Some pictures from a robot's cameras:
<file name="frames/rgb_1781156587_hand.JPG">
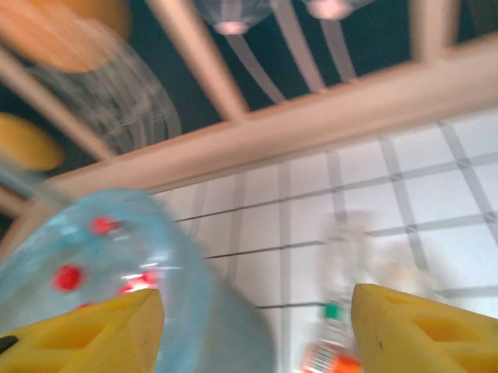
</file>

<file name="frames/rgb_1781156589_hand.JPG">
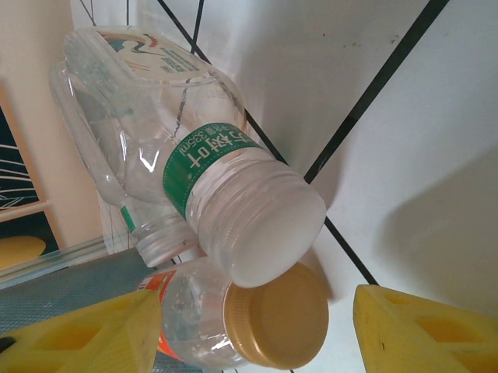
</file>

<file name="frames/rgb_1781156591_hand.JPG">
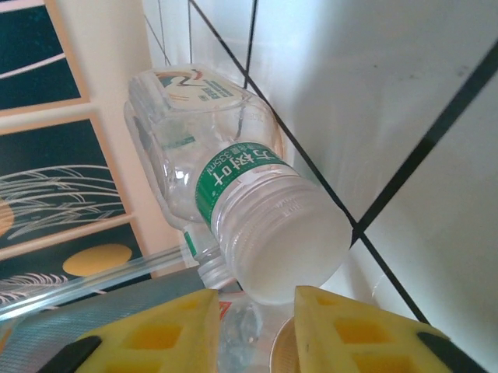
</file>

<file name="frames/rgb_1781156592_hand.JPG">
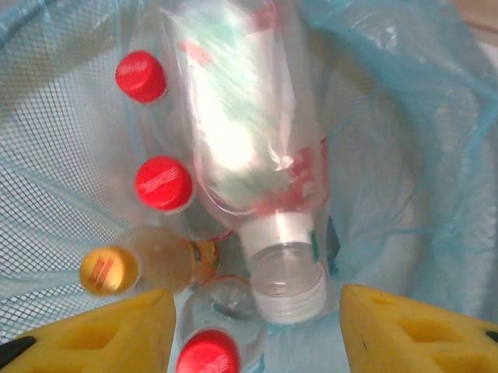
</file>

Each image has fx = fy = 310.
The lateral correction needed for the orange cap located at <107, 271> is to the left.
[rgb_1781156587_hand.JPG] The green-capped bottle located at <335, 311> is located 34.6 centimeters from the end effector's fingertips.
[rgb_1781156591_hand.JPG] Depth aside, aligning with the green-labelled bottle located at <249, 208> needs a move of 0.2 centimeters left and 2.5 centimeters up.
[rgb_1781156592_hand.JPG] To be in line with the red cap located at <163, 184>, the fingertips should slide 4.9 centimeters left.
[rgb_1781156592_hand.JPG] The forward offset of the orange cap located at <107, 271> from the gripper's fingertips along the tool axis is 7.3 centimeters.
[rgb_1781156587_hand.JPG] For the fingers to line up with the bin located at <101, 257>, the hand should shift 17.6 centimeters left.
